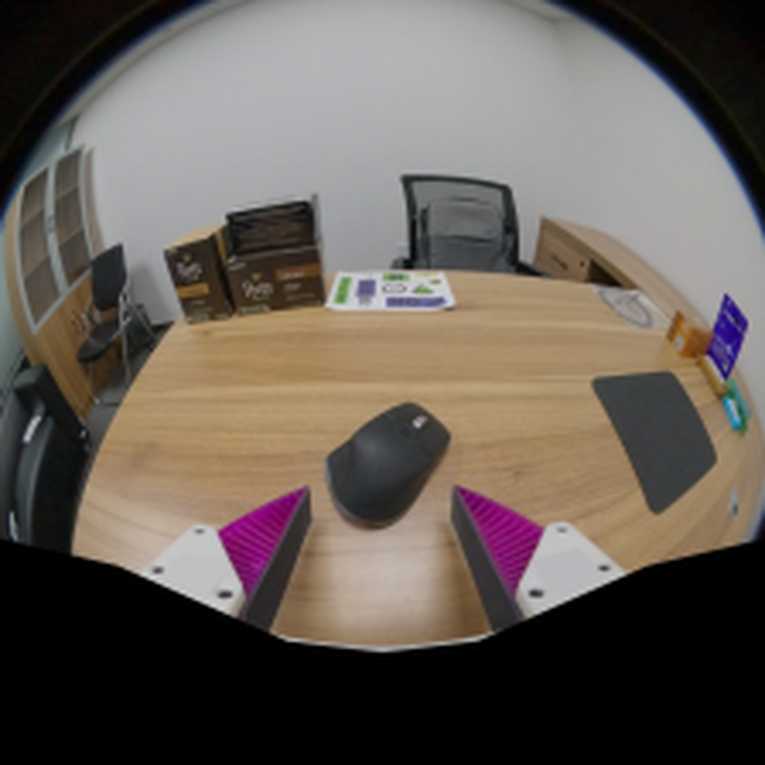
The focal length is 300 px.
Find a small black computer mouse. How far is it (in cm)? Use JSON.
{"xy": [373, 479], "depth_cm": 20.5}
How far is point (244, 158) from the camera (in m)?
1.11
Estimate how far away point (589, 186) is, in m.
1.14
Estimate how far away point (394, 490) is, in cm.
20.5
